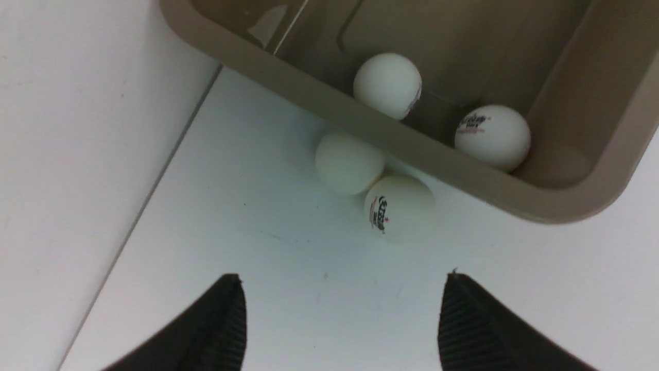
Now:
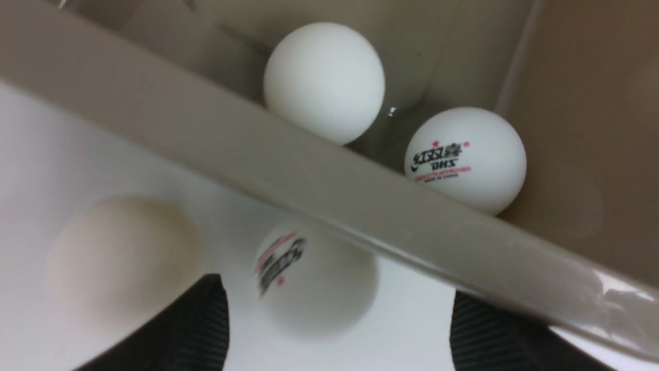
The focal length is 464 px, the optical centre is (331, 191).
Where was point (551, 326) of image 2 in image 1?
on the gripper
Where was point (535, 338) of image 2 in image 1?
on the gripper
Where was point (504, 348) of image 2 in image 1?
on the gripper
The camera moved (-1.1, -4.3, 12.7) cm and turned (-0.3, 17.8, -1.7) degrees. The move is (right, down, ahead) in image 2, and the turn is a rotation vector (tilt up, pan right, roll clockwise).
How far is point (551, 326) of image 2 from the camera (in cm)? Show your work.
Same point in image 1: it moves with the camera, so can't triangulate
Depth ≈ 8.9 cm
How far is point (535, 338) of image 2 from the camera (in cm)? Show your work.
Same point in image 1: it moves with the camera, so can't triangulate
Depth ≈ 8.4 cm
